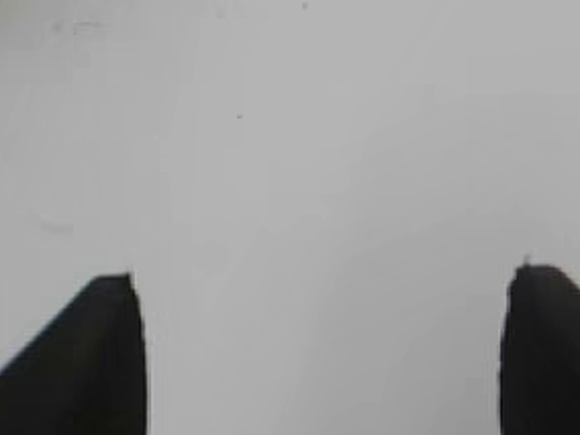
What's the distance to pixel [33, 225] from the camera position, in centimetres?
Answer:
Around 35.3 cm
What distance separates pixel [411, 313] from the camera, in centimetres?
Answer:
Around 33.5 cm
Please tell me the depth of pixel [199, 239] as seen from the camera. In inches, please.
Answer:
Around 13.8 in
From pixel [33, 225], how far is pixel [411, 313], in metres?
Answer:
Around 0.133 m
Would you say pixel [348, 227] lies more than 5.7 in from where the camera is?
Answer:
Yes
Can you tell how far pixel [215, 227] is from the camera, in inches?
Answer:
Around 13.9 in
